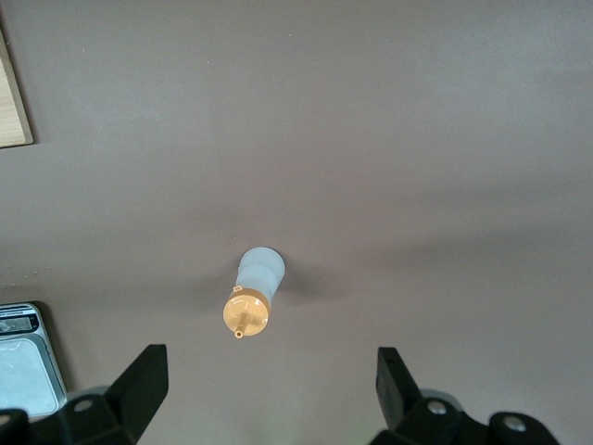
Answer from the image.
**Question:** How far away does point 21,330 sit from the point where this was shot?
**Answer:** 58.4 cm.

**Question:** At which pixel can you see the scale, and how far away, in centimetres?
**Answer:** 26,357, 58.0 cm

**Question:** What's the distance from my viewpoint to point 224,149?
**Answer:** 52.6 cm.

